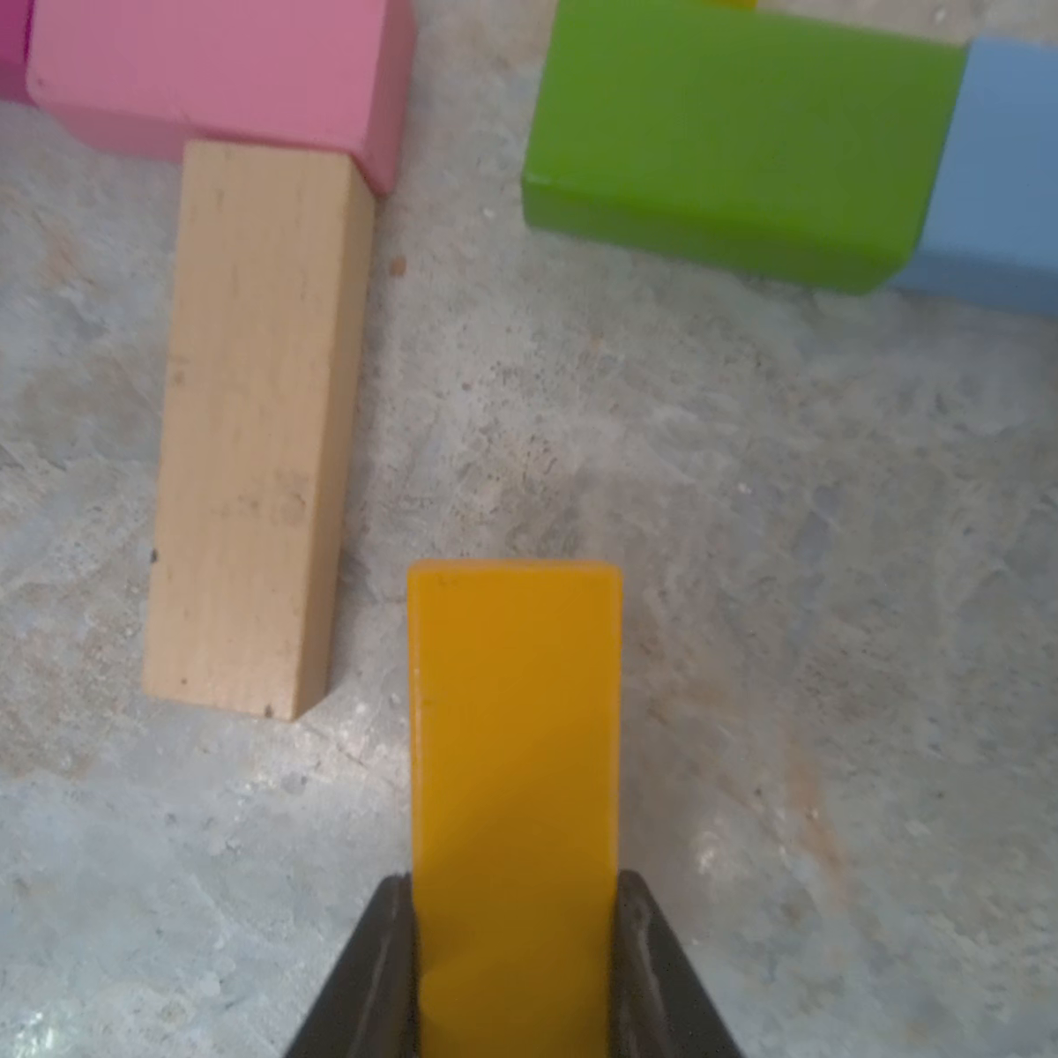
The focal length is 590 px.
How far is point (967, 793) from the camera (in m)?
0.109
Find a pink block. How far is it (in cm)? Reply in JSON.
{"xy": [153, 75], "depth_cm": 9.9}
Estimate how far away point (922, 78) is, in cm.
8.9
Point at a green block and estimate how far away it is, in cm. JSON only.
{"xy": [741, 137], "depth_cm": 9.1}
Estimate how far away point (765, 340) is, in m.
0.106
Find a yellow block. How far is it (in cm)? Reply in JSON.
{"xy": [511, 626], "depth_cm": 7.9}
